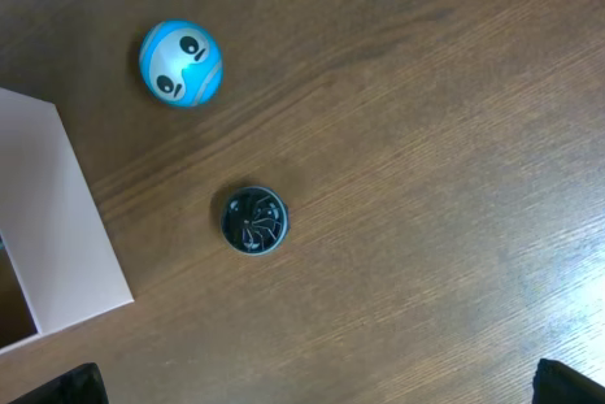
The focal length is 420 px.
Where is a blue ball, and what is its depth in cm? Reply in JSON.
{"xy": [179, 57], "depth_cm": 28.7}
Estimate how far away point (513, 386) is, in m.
0.32
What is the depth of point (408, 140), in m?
0.32
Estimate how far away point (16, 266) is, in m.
0.27
